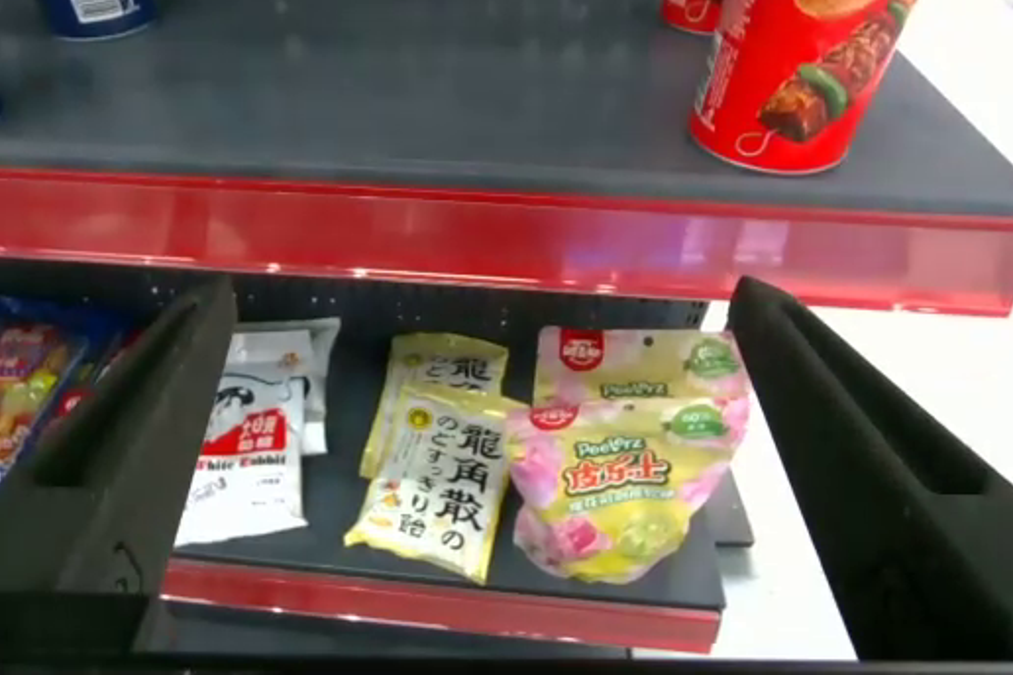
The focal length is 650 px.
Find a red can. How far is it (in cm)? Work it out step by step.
Pixel: (805, 38)
Edge pixels: (714, 32), (878, 80)
Size in pixels = sqrt((878 - 714)^2 + (80 - 32)^2) = 171 px
Real size ≈ 6.1 cm
Depth = focal length * real size / size in pixels = 650 * 6.1 / 171 = 23.2 cm
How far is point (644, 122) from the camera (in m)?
0.297
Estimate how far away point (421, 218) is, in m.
0.265
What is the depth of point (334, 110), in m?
0.312
